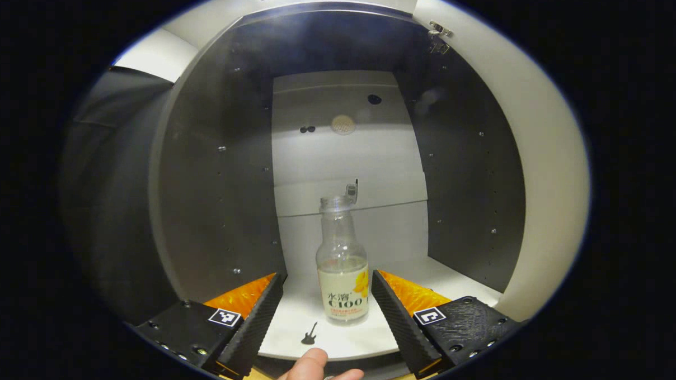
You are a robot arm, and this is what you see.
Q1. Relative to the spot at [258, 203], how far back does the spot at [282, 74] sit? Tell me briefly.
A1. Around 4.4 in, I think.

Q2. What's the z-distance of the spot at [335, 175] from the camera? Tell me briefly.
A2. That's 15.6 in.

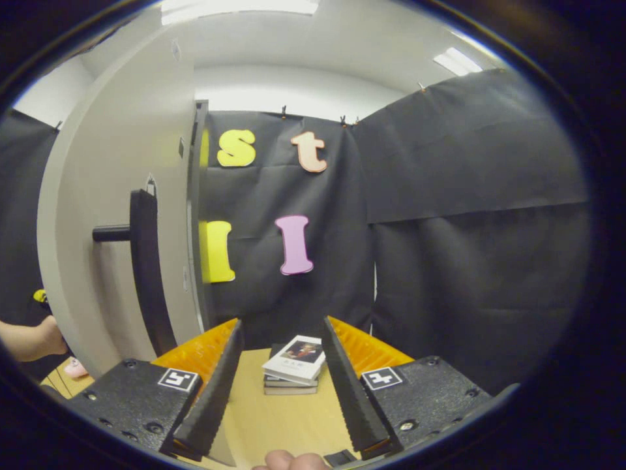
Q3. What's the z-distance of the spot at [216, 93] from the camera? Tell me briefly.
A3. That's 37.7 in.

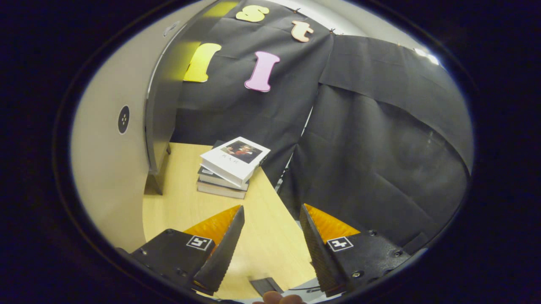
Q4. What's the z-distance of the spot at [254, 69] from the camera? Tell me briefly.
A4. That's 22.0 in.

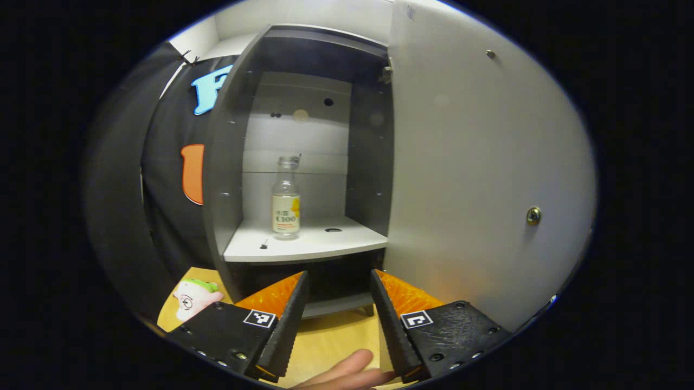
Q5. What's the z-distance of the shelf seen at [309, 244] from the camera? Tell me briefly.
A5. That's 13.8 in.

